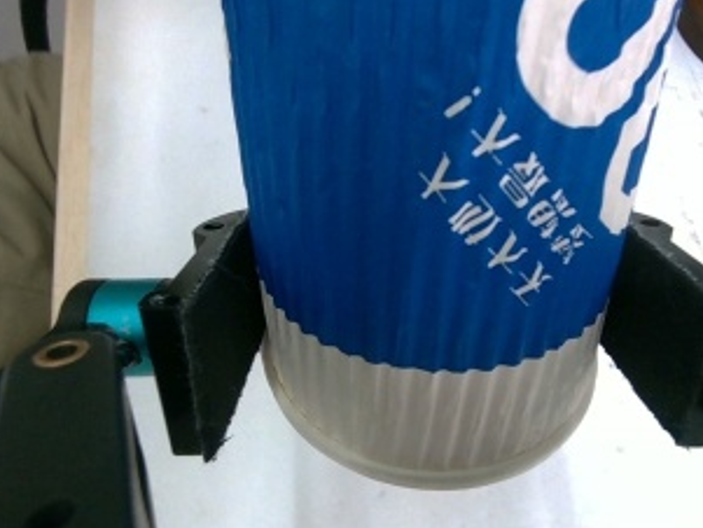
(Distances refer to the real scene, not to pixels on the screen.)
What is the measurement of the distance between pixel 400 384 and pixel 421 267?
0.021 meters

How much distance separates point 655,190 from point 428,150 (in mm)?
221

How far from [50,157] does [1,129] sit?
2.9 cm

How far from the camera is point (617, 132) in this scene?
6.3 cm

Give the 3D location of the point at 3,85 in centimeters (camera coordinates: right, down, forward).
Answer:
(-20.4, -10.5, 31.2)

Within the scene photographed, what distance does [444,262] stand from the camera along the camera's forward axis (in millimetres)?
67

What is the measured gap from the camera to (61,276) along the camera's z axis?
196 millimetres

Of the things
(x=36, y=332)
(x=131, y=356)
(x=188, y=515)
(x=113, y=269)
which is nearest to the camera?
(x=131, y=356)

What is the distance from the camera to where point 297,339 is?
0.086m

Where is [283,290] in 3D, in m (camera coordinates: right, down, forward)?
(-0.011, 0.004, 0.083)

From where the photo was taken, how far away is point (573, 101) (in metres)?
0.058

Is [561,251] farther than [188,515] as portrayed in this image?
No

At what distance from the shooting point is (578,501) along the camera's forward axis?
180 mm

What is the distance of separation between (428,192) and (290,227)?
0.022 metres

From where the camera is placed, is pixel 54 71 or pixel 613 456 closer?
pixel 613 456

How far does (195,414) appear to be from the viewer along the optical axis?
0.080 m

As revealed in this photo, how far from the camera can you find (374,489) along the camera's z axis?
176 millimetres

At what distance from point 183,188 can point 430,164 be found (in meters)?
0.169

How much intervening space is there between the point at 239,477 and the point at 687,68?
0.978 ft

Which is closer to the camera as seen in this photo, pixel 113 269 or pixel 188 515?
pixel 188 515

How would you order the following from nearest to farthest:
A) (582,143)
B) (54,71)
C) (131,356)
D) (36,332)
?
(582,143)
(131,356)
(36,332)
(54,71)

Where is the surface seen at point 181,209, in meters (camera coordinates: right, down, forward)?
(-0.067, -0.022, 0.207)

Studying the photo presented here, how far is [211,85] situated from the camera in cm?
22.9
